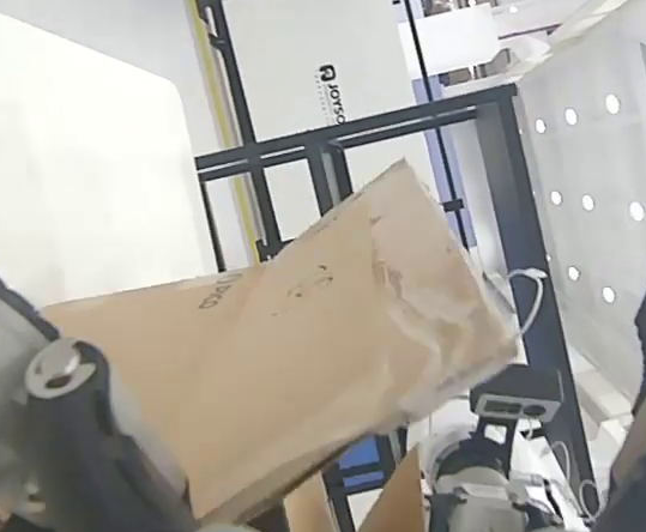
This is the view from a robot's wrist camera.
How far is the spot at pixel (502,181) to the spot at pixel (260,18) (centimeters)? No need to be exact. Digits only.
252
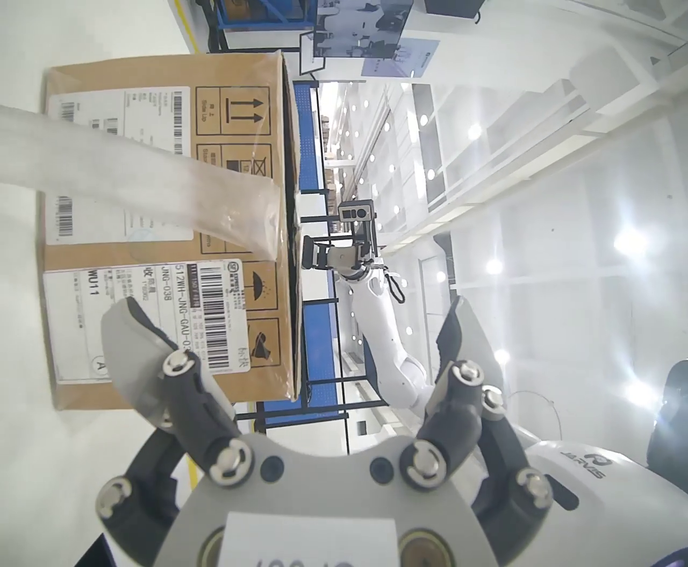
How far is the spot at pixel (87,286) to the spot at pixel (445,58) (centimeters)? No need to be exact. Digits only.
428
